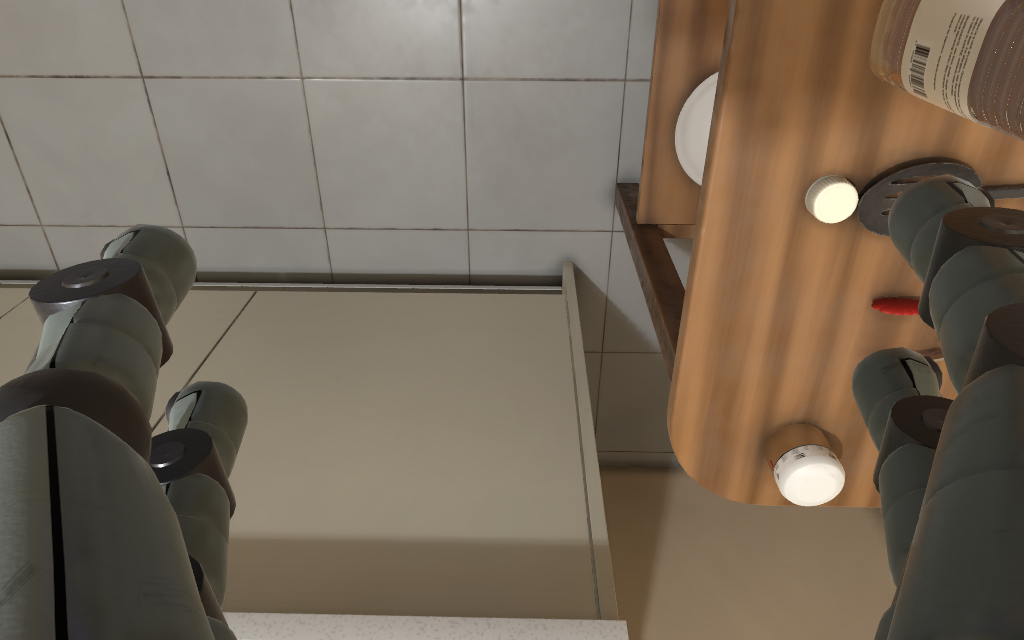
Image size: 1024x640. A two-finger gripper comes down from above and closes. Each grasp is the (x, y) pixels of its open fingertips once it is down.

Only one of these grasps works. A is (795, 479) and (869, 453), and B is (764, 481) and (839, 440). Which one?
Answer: B

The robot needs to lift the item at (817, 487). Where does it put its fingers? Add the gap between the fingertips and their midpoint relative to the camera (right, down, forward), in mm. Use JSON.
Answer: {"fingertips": [[763, 478], [844, 447]], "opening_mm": 82, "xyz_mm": [289, 142, 658]}

